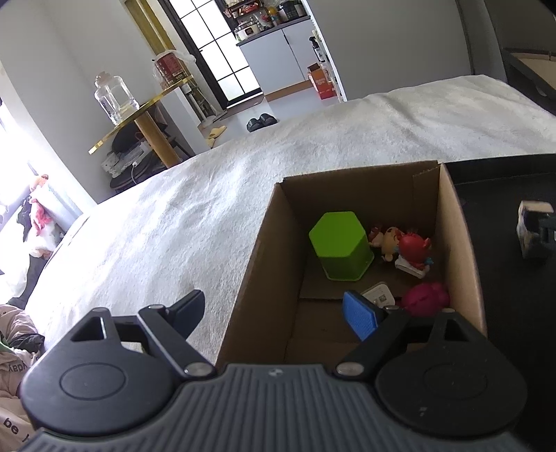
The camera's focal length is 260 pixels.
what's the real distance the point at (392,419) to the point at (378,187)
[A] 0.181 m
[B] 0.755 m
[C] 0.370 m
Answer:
[A]
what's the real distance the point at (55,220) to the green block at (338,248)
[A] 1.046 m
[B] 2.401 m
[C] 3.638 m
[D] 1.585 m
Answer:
[B]
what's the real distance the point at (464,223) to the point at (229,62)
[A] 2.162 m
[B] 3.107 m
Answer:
[B]
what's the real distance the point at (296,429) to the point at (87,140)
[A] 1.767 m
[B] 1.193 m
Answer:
[A]
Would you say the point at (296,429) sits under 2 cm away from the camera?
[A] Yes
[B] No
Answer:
[B]
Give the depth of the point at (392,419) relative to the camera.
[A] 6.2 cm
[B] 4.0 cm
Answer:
[B]
